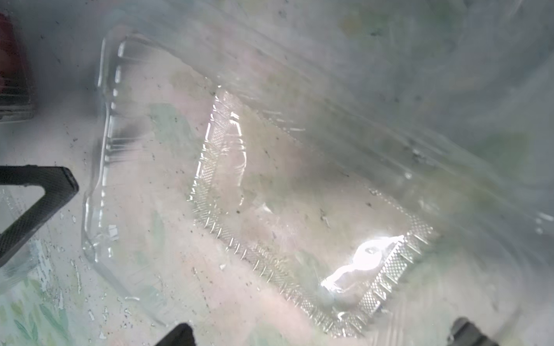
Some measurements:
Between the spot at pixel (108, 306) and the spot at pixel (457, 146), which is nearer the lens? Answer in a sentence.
That would be the spot at pixel (457, 146).

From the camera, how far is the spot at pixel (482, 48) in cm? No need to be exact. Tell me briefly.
Looks like 9 cm.

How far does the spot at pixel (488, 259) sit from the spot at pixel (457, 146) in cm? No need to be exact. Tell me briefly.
Just about 5 cm.

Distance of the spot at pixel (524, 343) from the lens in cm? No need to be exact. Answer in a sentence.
The depth is 10 cm.

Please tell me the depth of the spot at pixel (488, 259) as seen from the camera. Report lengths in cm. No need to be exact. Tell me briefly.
10 cm.

